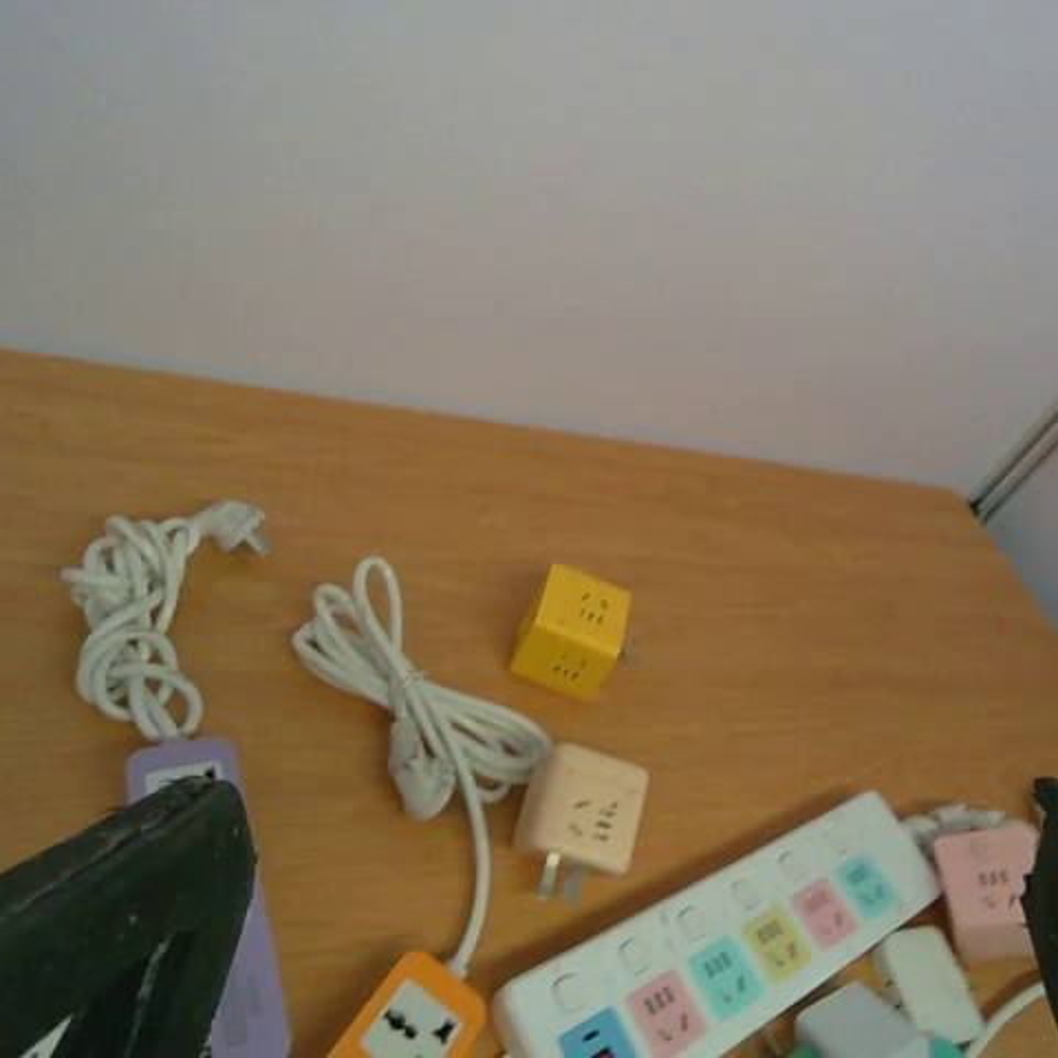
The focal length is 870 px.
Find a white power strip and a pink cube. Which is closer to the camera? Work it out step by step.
White power strip: at (695, 970), depth ≈ 45.4 cm
Pink cube: at (984, 865), depth ≈ 54.2 cm
Compare the depths: 45.4 < 54.2
Closer: white power strip
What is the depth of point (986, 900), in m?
0.528
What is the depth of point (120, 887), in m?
0.072
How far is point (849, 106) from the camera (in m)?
0.626
